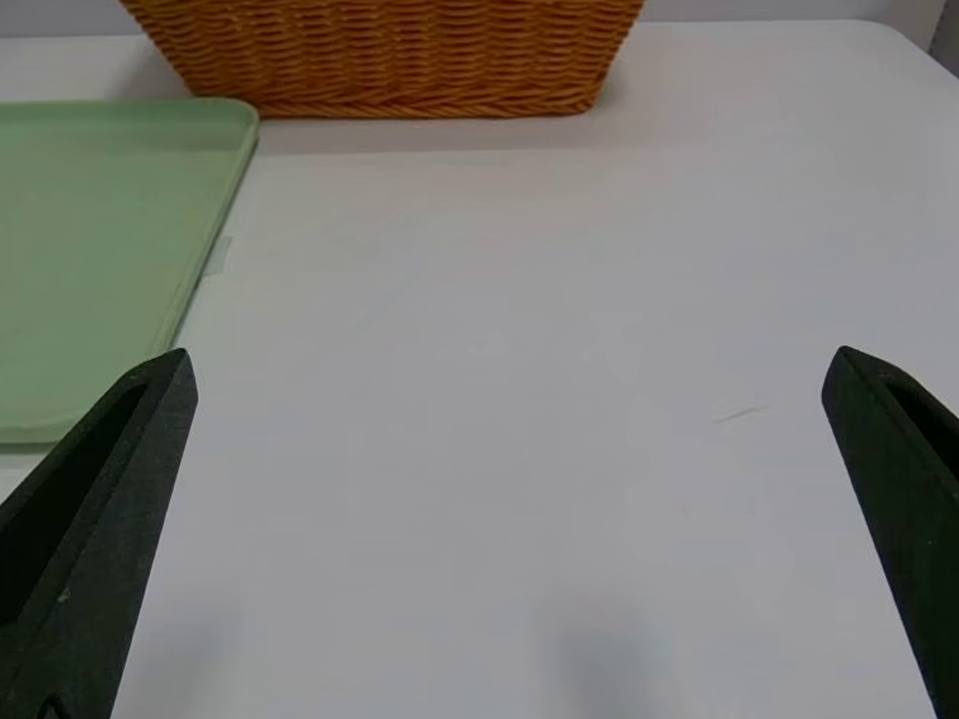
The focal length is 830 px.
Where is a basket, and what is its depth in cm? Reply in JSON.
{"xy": [313, 32], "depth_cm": 41.4}
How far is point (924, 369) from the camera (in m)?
0.286
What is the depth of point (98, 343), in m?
0.306
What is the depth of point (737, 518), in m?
0.238
